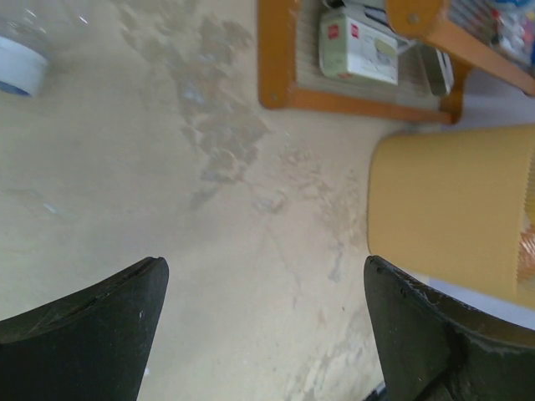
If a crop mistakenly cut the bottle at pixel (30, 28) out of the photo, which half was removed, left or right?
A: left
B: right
A
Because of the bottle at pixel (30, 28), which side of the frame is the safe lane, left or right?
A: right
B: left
A
